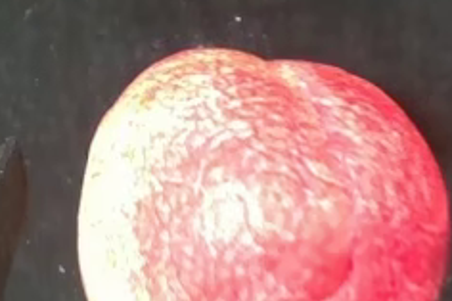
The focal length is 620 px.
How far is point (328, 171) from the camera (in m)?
0.083
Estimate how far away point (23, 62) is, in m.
0.136
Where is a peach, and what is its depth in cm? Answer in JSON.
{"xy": [261, 238], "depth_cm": 7.8}
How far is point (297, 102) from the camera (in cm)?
9.1
